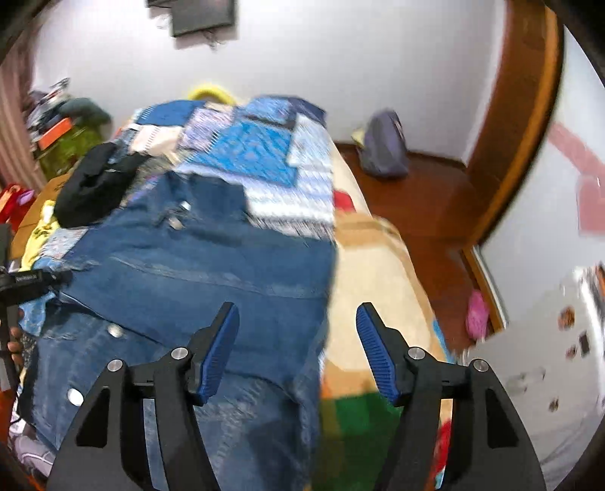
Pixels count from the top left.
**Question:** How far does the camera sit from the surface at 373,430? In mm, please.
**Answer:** It's about 172 millimetres away.

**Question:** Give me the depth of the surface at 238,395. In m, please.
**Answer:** It's roughly 0.177 metres from the lens.

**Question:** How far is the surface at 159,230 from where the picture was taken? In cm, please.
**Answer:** Looks like 33.3 centimetres.

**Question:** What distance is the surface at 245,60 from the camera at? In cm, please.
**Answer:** 106.1 centimetres or so.

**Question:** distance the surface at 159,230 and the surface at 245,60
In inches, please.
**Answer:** About 53.4 inches, straight-line.

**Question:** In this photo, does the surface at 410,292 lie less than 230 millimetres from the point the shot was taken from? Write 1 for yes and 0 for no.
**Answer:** 0

